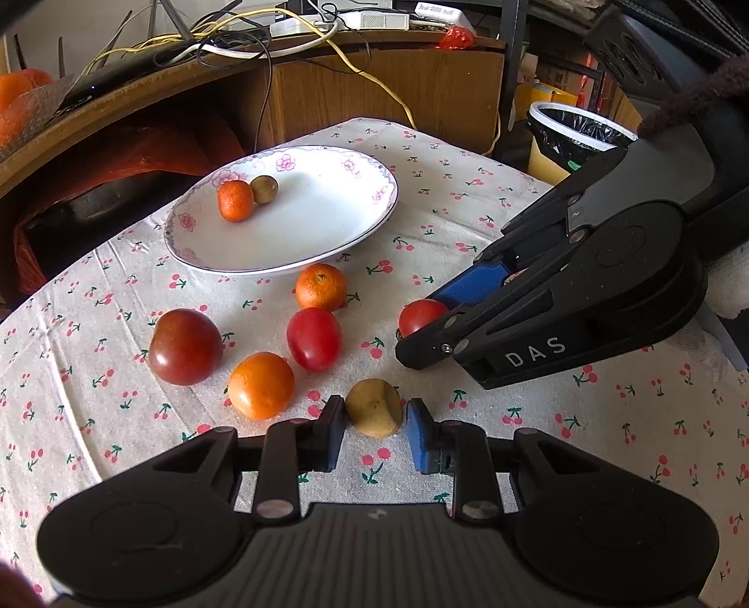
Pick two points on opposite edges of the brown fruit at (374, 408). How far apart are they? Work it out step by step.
Actual span ≈ 2.7 cm
Edge pixels: (370, 378), (379, 438)
Apparent span = √((379 − 370)² + (438 − 378)²) = 61 px
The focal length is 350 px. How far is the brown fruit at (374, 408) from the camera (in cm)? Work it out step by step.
Distance = focal length × actual span / apparent span = 350 × 2.7 / 61 = 15.5 cm
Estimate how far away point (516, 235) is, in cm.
15.5
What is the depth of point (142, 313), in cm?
20.9
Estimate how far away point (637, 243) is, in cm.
7.0
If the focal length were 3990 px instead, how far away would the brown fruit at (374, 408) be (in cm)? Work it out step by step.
Distance = focal length × actual span / apparent span = 3990 × 2.7 / 61 = 176.6 cm
